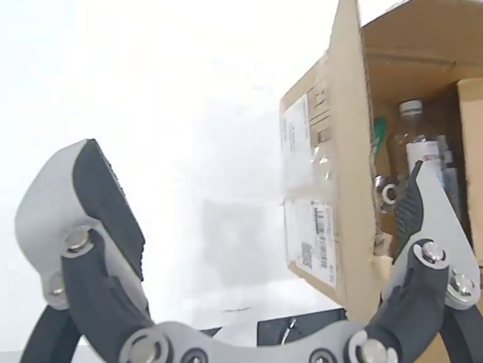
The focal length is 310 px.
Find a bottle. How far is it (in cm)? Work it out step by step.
Position in the image: (415, 142)
Edge pixels: (391, 141), (437, 141)
Size in the image = 437 - 391 = 46 px
Actual size ~ 5.7 cm
Depth = focal length * actual size / size in the image = 310 * 5.7 / 46 = 38.4 cm
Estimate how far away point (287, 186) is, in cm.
38.9
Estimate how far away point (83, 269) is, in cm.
6.8
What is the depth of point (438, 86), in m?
0.362
